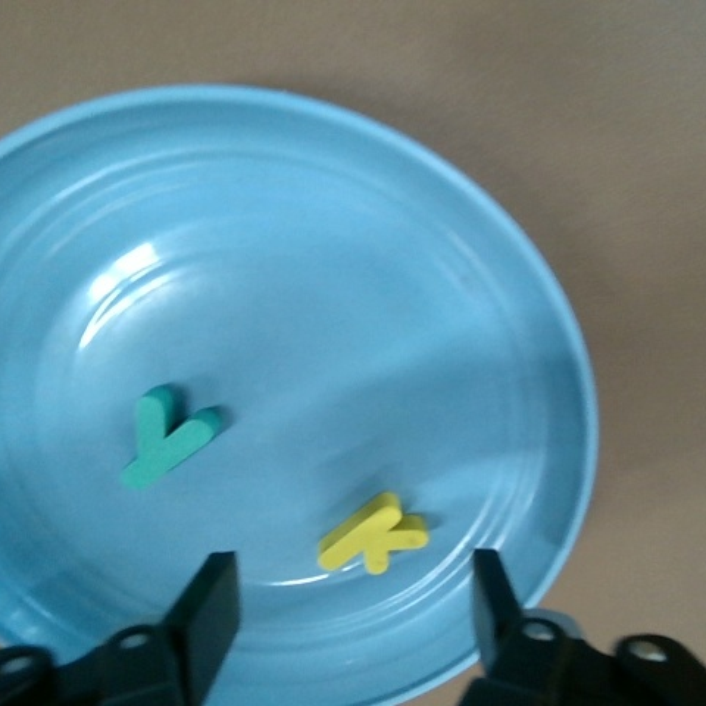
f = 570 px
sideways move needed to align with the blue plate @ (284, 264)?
Probably 1.9 cm left.

